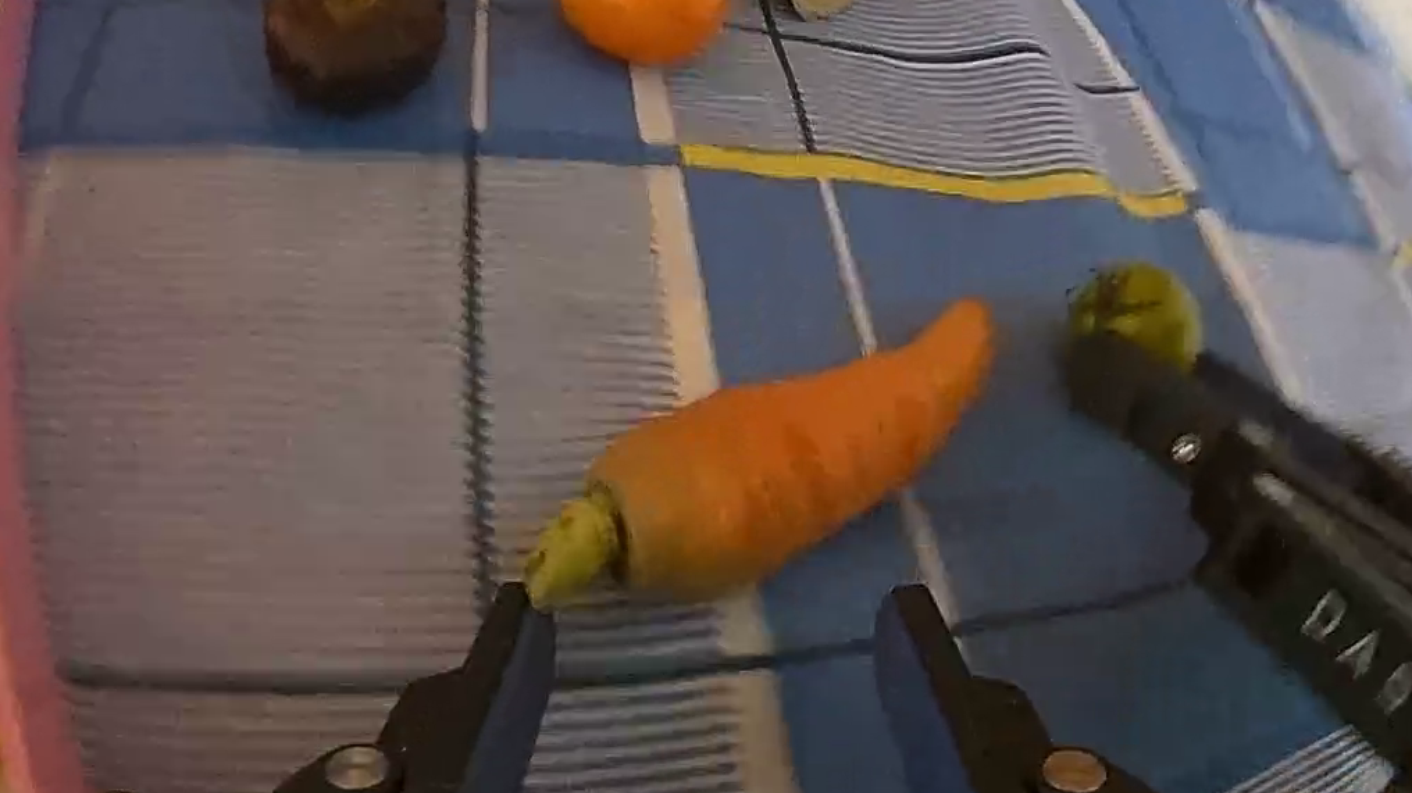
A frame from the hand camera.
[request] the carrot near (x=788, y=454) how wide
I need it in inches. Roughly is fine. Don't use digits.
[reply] One inch.
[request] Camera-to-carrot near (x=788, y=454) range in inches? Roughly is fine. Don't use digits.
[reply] Five inches.
